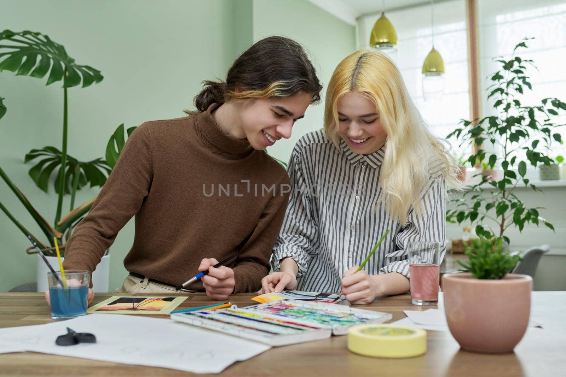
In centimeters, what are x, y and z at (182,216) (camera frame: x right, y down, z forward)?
(-30, 8, 159)

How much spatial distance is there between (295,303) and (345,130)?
70 centimetres

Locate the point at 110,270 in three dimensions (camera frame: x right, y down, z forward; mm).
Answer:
(-1105, 526, 3367)

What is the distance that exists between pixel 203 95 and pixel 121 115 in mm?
1795

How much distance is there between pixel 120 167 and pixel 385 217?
81 centimetres

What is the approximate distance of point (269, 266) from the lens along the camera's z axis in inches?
65.5

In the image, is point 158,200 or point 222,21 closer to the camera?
point 158,200

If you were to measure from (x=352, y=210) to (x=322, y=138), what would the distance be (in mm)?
292

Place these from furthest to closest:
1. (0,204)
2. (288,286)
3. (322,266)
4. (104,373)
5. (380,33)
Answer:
(380,33), (0,204), (322,266), (288,286), (104,373)

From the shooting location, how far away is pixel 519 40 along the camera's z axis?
5.09 m

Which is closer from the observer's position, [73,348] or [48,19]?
[73,348]

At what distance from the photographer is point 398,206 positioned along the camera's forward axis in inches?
61.1

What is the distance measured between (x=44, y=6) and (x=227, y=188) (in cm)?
196

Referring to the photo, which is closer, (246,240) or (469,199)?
(246,240)

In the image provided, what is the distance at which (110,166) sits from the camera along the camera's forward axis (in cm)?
254

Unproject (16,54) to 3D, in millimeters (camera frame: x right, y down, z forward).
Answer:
(-1164, -585, 2297)

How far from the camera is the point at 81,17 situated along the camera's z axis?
10.2 ft

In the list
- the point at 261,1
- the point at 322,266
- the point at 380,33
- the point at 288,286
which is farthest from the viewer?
the point at 261,1

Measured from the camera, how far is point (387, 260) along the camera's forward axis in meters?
1.57

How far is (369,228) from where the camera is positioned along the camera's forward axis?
1660 millimetres

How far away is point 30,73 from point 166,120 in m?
1.11

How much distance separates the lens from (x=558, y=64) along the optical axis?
4.89 metres

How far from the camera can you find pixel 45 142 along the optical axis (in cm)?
287
